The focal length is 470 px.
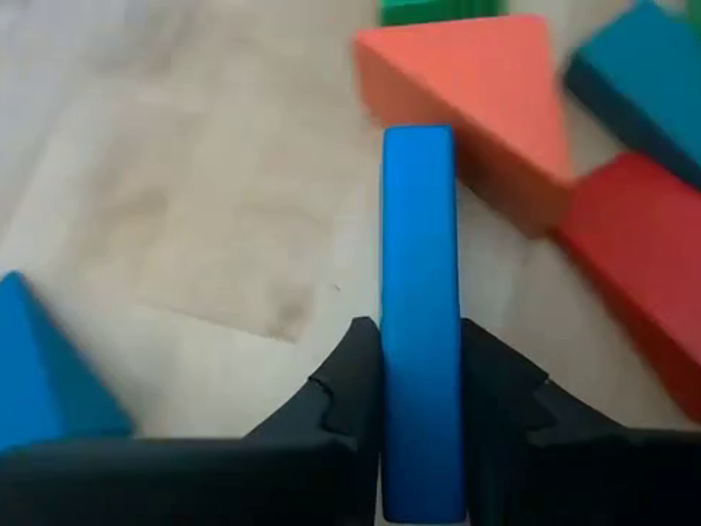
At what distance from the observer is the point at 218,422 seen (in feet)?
0.367

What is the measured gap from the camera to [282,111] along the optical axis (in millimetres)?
134

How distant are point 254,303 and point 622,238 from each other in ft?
0.283

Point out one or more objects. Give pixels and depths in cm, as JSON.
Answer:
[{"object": "orange wedge", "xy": [476, 88], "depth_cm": 9.4}, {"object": "thin blue block", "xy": [418, 263], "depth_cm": 8.9}, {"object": "blue wedge", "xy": [9, 364], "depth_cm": 10.9}, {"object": "red block", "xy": [687, 292], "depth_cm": 9.1}]

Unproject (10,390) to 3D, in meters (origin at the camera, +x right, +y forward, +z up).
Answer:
(-0.075, 0.105, -0.028)

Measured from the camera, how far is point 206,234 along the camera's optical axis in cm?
12.6

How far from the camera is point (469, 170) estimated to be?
0.109 m

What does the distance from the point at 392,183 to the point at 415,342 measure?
1.24 inches

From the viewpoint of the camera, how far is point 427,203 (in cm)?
9.1

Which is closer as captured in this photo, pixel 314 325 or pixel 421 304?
pixel 421 304

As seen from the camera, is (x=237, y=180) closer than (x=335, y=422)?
No

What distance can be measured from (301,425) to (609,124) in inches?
4.17

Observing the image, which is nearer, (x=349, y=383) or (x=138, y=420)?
(x=349, y=383)

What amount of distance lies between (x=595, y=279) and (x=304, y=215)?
7.1cm

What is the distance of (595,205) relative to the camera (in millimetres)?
106

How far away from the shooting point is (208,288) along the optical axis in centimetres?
12.2

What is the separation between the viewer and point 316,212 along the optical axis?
124 mm

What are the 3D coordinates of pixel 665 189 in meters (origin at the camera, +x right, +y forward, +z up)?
(0.070, 0.102, 0.016)
